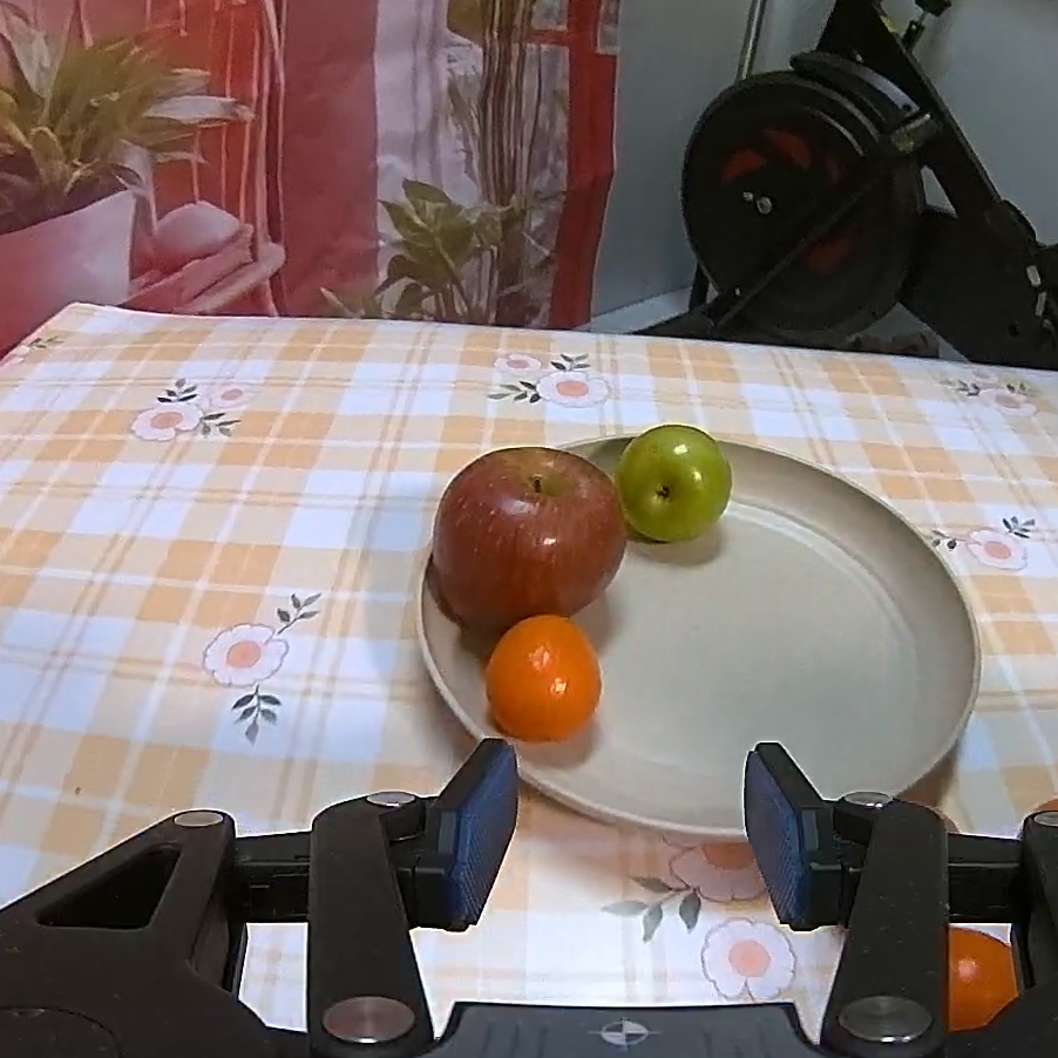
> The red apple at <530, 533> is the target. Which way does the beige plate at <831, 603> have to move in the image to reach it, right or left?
Left.
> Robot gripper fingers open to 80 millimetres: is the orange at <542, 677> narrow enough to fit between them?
Yes.
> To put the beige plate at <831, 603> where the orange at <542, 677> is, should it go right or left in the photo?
Left.
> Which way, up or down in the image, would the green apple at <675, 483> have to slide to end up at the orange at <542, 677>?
Down.
